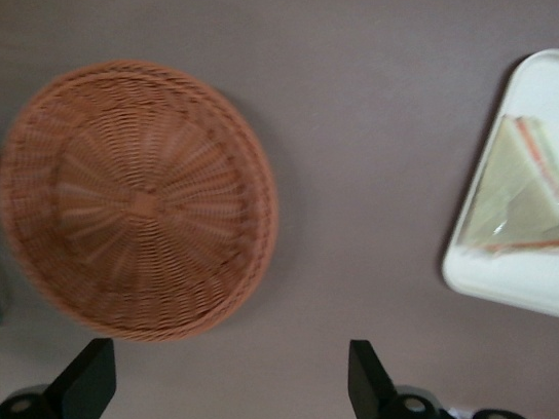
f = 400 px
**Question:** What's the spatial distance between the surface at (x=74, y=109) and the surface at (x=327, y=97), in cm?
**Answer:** Best guess: 26.4 cm.

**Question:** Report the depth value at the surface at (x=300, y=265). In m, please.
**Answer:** Looks like 0.470 m.

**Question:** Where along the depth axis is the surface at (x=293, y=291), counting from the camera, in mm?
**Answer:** That's 477 mm.

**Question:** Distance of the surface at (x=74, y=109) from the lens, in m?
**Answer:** The camera is 0.404 m from the surface at (x=74, y=109).

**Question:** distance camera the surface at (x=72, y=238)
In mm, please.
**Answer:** 454 mm or so.

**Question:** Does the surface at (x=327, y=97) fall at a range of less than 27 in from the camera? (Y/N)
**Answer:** Y.

